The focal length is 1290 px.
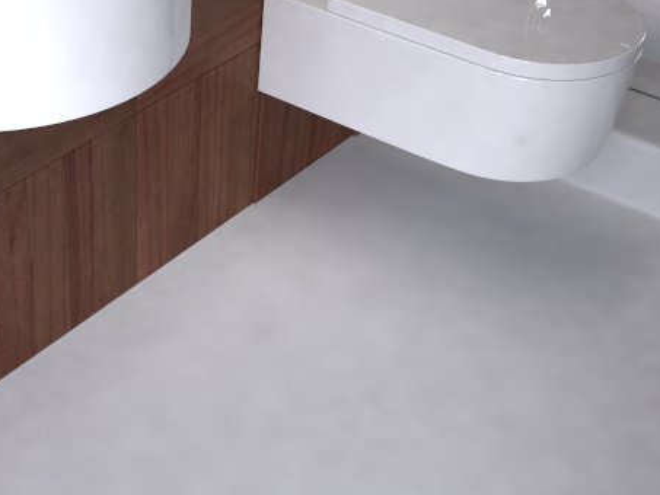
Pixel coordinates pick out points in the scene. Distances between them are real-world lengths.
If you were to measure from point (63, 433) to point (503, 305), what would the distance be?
0.76 m

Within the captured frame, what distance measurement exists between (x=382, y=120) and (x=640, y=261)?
1.81 ft

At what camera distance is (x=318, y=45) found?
2.06m

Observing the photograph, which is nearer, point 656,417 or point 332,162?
point 656,417

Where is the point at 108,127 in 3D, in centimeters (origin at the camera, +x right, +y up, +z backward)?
(-32, 17, -187)

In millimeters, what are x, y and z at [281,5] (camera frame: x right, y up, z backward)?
(-78, 377, -2068)

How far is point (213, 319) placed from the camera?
6.72 feet

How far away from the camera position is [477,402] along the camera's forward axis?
6.38ft

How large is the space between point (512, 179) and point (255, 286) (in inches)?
17.5

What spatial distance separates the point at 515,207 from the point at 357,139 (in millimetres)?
345

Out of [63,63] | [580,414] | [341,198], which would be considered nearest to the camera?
[63,63]

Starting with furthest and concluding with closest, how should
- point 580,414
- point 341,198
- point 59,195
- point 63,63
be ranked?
point 341,198 > point 580,414 > point 59,195 > point 63,63

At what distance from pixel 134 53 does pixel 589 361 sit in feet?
3.67

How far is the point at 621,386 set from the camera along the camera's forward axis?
6.59 feet

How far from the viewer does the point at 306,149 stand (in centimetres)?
240

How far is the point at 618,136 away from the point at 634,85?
0.17 m

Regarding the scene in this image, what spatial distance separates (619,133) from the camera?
2385 mm

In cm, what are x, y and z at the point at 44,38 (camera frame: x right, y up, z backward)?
(-24, 17, -108)

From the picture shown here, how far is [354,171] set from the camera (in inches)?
96.2

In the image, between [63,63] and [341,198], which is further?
[341,198]

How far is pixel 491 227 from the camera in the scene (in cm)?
233

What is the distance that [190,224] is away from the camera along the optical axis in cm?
217

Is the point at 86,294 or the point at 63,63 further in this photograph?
the point at 86,294
